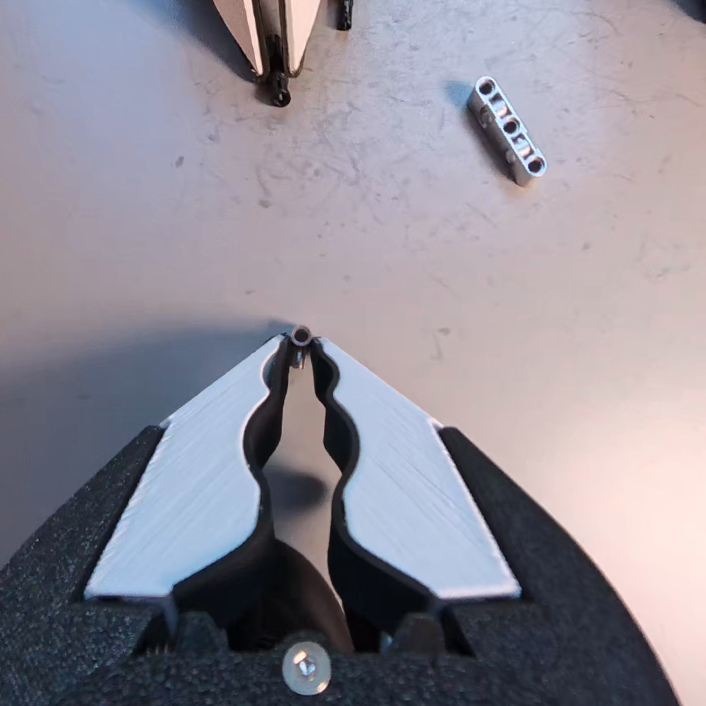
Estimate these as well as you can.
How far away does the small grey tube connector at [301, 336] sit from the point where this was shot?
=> Depth: 15.5 cm.
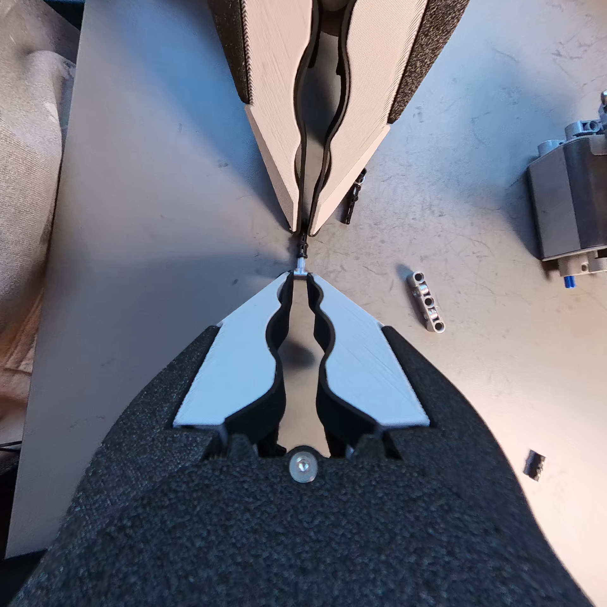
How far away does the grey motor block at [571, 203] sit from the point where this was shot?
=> Depth: 14.6 cm.
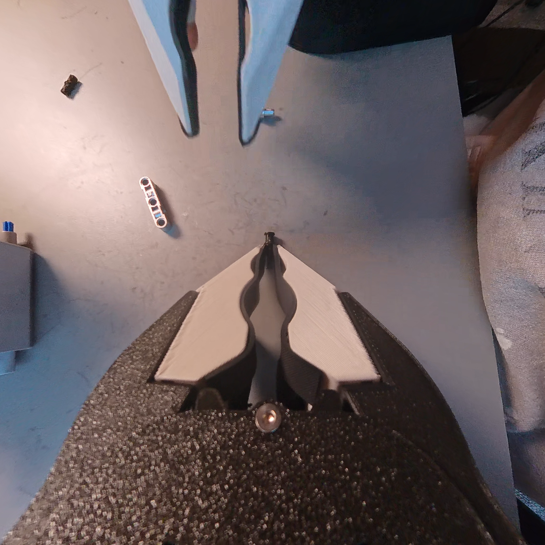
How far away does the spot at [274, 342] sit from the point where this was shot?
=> Depth: 14.5 cm.
